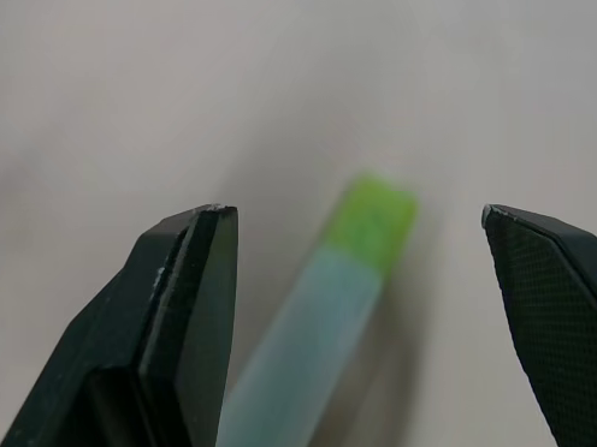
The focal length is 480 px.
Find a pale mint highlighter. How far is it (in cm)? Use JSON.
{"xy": [374, 207], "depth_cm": 16.9}
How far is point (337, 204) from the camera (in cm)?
16.9
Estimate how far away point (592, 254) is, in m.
0.072
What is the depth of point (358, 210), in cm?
16.7
